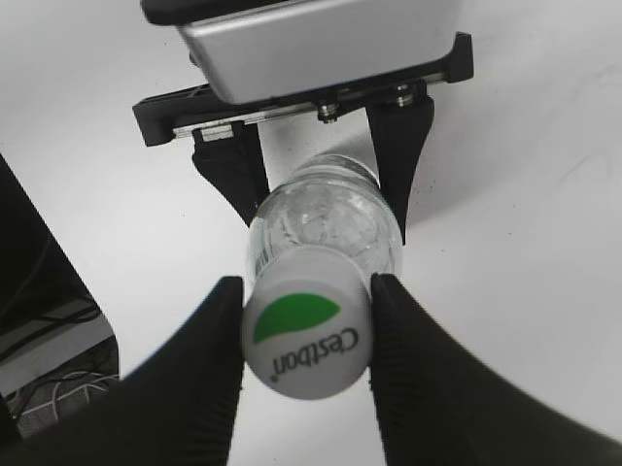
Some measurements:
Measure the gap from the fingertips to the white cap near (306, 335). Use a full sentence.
The gap between the jaw tips and the white cap near (306, 335) is about 2cm.

